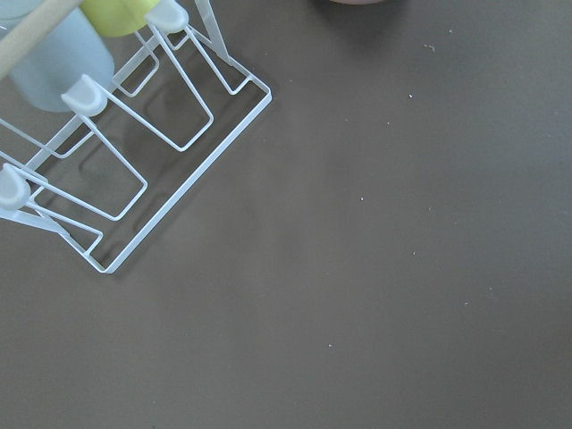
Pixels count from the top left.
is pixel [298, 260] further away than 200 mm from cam yes
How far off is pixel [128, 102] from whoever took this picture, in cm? 41 cm.
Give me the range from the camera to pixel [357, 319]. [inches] Pixel [357, 319] sits about 14 in away.
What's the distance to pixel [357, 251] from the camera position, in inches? Approximately 15 in.
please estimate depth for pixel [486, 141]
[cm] The camera is 38 cm from pixel [486, 141].
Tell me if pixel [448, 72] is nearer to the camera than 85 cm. yes
